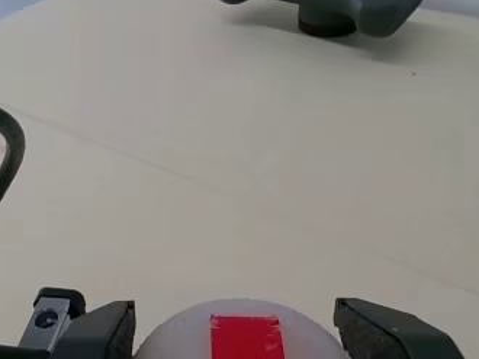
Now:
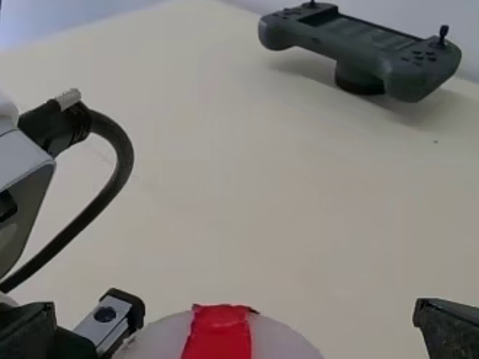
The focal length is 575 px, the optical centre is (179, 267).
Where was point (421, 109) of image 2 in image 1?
[393, 43]
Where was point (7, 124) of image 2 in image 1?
moved
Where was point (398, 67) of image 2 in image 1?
[368, 1]
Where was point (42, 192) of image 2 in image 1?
moved
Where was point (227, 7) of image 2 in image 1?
out of view
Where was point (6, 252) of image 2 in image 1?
moved
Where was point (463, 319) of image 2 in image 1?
on the gripper
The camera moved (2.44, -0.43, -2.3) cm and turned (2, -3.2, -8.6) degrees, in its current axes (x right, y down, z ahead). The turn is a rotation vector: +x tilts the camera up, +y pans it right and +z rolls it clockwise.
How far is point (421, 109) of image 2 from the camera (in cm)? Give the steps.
Same point in image 1: (393, 43)
Lens distortion: small
Corrected for the turn = (393, 43) rotated by (-2, 3.2, 8.6) degrees = (458, 98)
Parallax in x = 458 - 421 = 37 px
Pixels from centre = 458 - 179 = 279 px
Depth = (focal length * move right - pixels from centre * move ahead) / parallax = (575 * 2.44 - 279 * (-2.3)) / 37 = (1403 - (-641.7)) / 37 = 2044.7 / 37 = 55.3 cm
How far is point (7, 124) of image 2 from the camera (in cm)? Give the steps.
Same point in image 1: it moved, so can't triangulate
Depth by eye: about 11.0 cm
